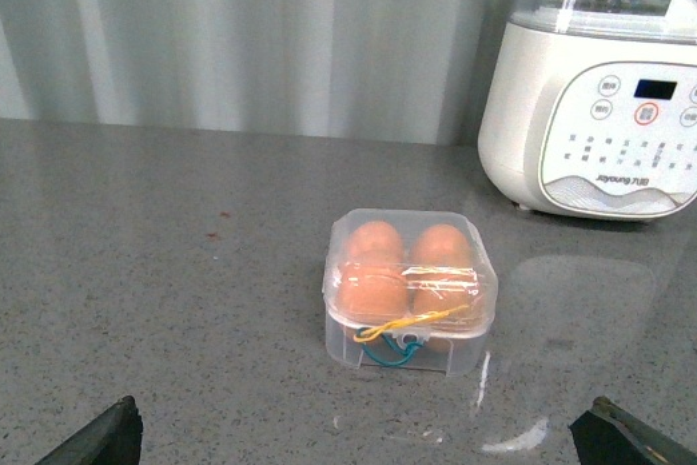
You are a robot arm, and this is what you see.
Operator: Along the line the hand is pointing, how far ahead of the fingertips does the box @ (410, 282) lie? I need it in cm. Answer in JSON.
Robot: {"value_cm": 19}
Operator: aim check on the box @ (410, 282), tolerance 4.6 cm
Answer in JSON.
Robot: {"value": false}
